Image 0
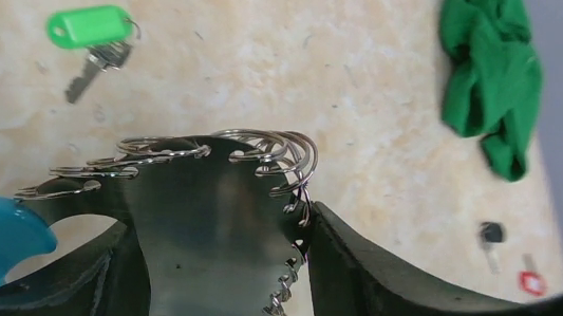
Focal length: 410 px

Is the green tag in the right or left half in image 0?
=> left
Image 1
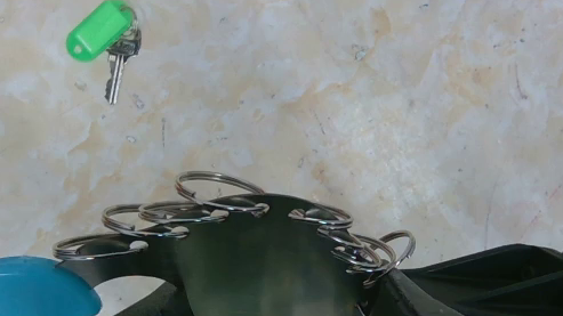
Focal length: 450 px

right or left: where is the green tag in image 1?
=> left
